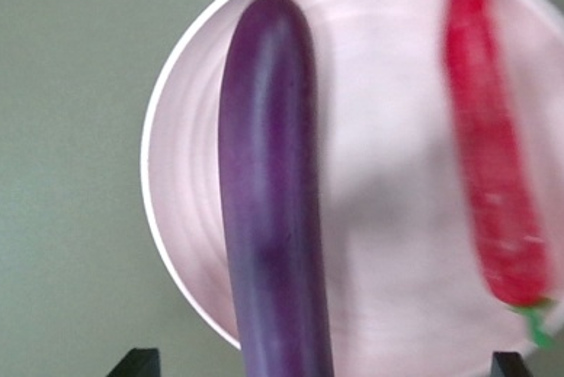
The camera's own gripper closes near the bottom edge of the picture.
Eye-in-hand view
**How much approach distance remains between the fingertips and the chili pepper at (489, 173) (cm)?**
Moving straight along its axis, the tool tip reaches the level of the chili pepper at (489, 173) after 6.9 centimetres.

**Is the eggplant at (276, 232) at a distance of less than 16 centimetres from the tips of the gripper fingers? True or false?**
true

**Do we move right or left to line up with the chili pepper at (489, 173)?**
Relative to the end effector, the chili pepper at (489, 173) falls on the right.

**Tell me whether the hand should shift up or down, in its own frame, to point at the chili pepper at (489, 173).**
In the tool frame, the vertical direction toward the chili pepper at (489, 173) is up.

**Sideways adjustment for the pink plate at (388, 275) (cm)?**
I need to move sideways to line up with the pink plate at (388, 275), and the move is 2.2 centimetres right.

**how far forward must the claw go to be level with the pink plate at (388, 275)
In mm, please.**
Projected onto the approach axis, the distance from the fingertips to the pink plate at (388, 275) comes to 107 millimetres.

